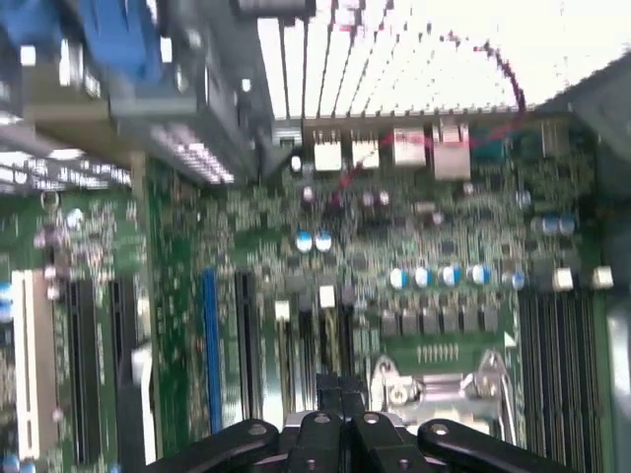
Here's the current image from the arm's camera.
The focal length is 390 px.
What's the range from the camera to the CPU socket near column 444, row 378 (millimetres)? About 196 millimetres
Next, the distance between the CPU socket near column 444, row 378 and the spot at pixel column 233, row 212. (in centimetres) About 13.6 centimetres
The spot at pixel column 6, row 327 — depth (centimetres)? About 19.0 centimetres
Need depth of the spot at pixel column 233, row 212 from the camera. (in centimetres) About 19.8 centimetres
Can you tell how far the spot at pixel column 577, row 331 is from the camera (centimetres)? About 20.2 centimetres
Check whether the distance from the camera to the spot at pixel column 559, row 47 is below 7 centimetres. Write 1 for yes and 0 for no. 0
